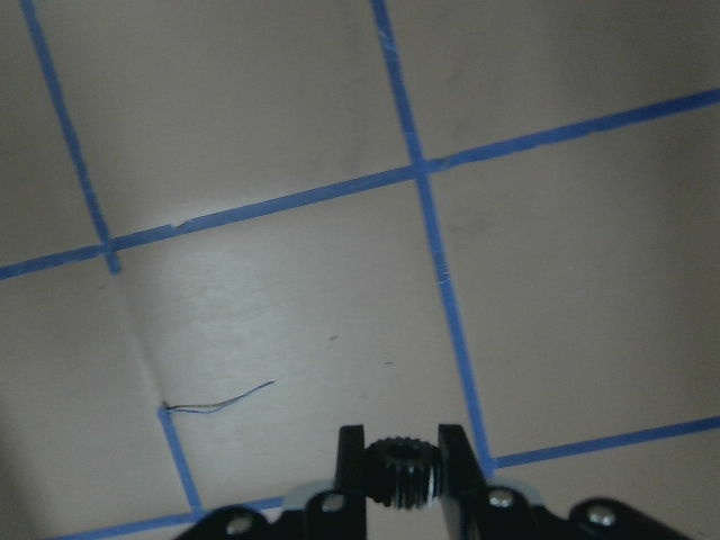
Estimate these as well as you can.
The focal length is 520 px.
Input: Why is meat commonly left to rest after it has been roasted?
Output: Resting allows the meat to retain more of its juices when it is carved.
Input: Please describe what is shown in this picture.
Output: The picture shows a gripper holding a small, dark object with a ridged rim above a plain surface marked with a grid of tape lines.
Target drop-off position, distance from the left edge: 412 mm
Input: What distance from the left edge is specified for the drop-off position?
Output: 412 mm
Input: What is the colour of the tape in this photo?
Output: The tape is blue.
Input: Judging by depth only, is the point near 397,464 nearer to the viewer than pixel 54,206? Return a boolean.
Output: true
